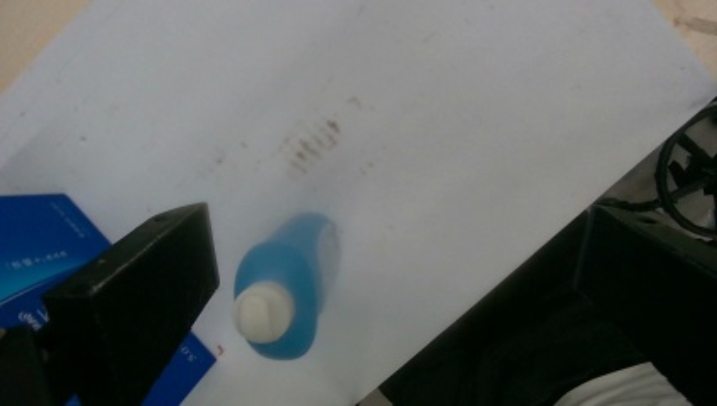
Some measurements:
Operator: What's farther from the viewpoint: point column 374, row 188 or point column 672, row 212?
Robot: point column 672, row 212
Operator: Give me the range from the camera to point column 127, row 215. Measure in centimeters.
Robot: 39.1 cm
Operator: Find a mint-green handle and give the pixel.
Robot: There isn't a mint-green handle in this view.
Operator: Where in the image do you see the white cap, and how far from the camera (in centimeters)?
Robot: column 264, row 313, 19.7 cm
